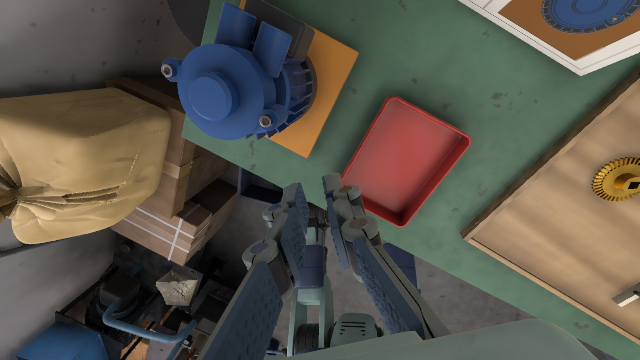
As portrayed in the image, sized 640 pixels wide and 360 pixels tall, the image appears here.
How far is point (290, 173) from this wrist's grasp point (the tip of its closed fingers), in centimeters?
25.9

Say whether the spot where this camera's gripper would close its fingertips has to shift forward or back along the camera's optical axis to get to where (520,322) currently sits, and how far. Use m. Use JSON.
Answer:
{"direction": "back", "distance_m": 0.129}

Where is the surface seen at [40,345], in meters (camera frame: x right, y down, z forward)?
(-1.064, 0.630, 0.974)

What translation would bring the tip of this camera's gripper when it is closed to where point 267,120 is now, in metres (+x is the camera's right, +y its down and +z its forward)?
(-0.040, -0.066, 0.041)

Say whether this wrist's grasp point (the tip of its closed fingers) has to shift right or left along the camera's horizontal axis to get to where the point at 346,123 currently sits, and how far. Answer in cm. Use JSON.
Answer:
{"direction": "right", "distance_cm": 4.2}

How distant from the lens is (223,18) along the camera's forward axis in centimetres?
20.5

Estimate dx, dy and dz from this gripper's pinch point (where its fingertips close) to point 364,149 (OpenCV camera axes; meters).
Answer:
(0.069, -0.063, 0.212)

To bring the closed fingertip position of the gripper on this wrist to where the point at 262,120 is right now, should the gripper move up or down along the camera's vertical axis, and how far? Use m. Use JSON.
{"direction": "up", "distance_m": 0.066}

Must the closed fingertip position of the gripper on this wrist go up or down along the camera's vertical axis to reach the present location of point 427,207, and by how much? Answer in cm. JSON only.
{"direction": "down", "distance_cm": 2.7}

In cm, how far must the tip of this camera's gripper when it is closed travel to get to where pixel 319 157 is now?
23.9

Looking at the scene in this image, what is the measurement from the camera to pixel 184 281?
1176 mm

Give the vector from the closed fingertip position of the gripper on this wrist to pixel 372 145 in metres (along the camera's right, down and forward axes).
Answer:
(0.080, -0.068, 0.207)

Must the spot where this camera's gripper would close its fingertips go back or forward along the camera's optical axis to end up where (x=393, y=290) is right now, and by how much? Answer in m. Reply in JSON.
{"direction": "back", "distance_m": 0.096}

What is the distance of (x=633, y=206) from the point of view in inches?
13.46

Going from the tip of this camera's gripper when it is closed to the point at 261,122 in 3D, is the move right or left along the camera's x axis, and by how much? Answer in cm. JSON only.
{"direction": "left", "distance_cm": 4.5}

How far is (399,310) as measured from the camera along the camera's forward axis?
0.221ft

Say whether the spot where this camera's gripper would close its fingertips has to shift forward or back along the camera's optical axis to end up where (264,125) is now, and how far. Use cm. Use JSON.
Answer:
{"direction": "forward", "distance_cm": 4.0}
